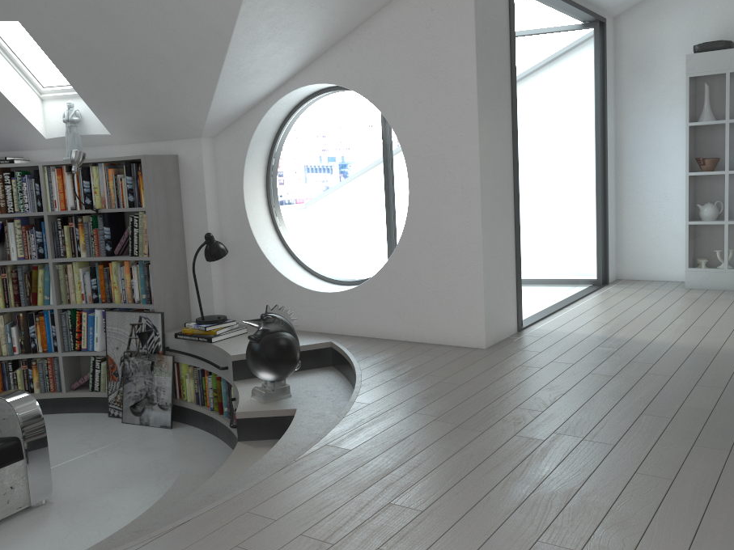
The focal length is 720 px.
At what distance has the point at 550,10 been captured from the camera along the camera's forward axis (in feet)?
63.5

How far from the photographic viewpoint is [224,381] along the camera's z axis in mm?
5024

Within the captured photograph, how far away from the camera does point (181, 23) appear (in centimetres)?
416

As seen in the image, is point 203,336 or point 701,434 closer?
point 701,434

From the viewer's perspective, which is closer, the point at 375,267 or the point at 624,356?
the point at 624,356

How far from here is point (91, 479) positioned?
178 inches

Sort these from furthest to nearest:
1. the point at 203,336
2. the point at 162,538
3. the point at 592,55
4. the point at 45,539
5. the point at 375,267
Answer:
the point at 592,55
the point at 375,267
the point at 203,336
the point at 45,539
the point at 162,538

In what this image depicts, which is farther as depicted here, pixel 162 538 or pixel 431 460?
pixel 431 460

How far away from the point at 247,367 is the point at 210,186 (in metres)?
1.60

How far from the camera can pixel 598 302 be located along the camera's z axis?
5861 mm

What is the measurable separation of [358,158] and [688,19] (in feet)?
96.7

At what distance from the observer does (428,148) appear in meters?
4.54

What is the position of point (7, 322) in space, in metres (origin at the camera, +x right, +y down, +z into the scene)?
(-2.96, 0.39, 5.89)

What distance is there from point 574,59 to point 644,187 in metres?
22.3

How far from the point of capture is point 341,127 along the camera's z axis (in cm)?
3517

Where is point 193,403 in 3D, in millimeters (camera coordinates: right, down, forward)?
(-1310, 970, 5429)

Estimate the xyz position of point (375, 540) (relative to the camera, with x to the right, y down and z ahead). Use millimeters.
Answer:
(27, 815, 2212)

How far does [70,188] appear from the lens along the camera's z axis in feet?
18.6

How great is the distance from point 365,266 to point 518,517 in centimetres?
2287

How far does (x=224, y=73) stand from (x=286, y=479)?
2854 mm

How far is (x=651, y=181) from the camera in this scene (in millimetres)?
6676

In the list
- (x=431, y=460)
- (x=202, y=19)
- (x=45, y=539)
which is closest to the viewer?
(x=431, y=460)

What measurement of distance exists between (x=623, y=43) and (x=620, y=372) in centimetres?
399
